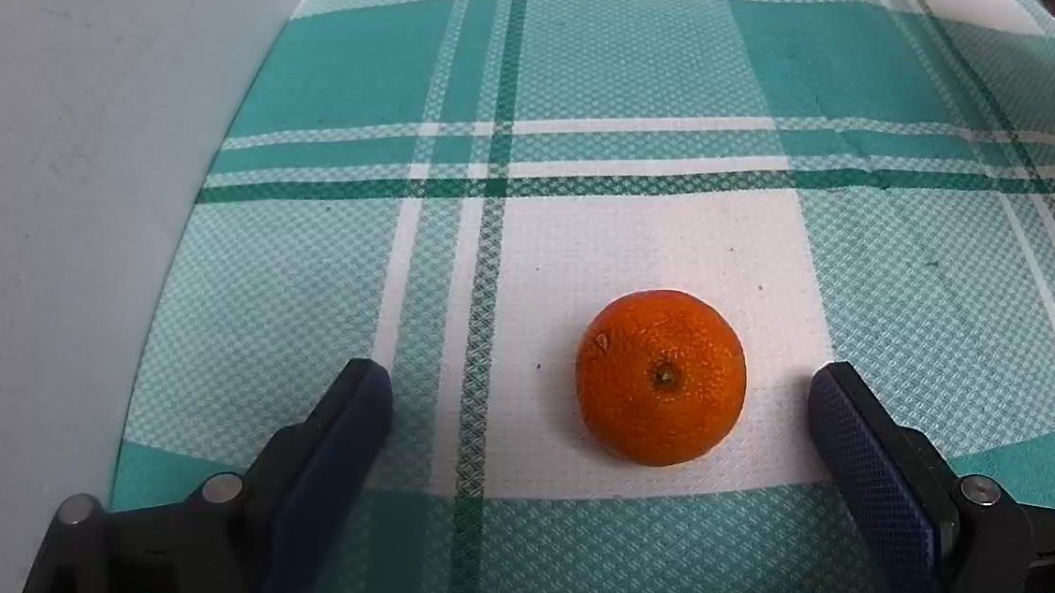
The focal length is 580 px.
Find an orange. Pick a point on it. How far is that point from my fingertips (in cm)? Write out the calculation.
Where the fingertips would meet: pixel (593, 364), depth ~ 13.1 cm
Orange: pixel (661, 372), depth ~ 9.6 cm
Forward = object depth - fingertip depth = 9.6 - 13.1 = -3.5 cm
Right of the fingertips ~ 1.2 cm
Down from the fingertips ~ -0.8 cm
Straight-line distance = sqrt(forward**2 + right**2 + down**2) = sqrt((-3.5)**2 + 1.2**2 + (-0.8)**2) = 3.8 cm
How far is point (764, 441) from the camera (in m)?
0.107
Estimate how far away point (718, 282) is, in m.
0.131
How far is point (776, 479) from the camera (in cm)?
10.2
